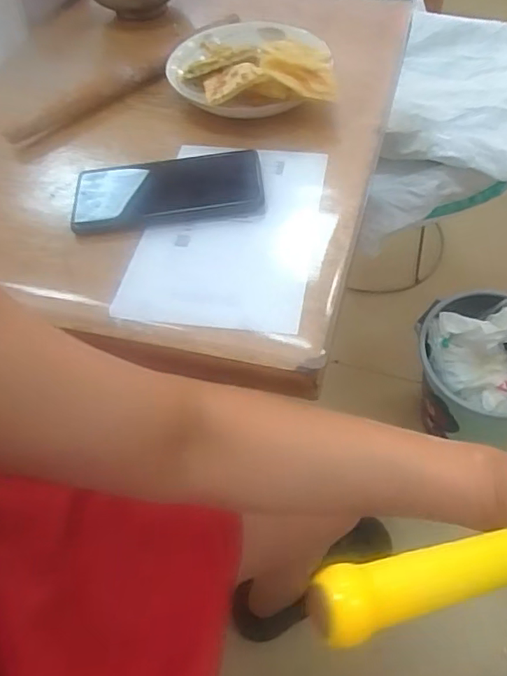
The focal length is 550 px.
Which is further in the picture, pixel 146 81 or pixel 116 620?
pixel 146 81

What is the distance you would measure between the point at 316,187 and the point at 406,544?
78.3 cm

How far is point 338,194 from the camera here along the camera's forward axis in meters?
0.484

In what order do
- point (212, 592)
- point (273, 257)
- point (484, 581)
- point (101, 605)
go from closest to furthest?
point (484, 581) → point (273, 257) → point (101, 605) → point (212, 592)

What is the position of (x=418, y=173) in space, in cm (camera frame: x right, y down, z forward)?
(26.8, -26.9, 84.1)

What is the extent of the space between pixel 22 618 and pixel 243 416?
24.2 centimetres

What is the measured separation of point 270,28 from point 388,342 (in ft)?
2.866

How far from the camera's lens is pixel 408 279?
130.0cm

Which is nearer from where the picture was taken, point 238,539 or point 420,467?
point 420,467

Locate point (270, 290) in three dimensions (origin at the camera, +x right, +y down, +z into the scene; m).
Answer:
(0.015, -0.040, 0.440)

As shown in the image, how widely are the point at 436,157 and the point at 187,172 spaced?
0.480m

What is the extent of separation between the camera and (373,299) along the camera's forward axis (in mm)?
1324

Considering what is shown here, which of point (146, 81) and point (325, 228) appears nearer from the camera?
point (325, 228)

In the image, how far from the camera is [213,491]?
0.378 metres

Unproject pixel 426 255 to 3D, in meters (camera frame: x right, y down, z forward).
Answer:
(0.417, -0.202, 1.270)

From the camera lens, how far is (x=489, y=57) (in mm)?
951

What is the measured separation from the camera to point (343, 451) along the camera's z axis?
0.369m

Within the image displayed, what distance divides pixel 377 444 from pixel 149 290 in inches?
8.39

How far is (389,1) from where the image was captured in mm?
680

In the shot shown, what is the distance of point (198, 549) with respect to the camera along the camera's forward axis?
1.836ft

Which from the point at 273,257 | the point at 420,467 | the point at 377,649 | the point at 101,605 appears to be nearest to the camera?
the point at 420,467

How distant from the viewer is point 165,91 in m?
0.593

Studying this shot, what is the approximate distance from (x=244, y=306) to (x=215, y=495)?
0.448 ft
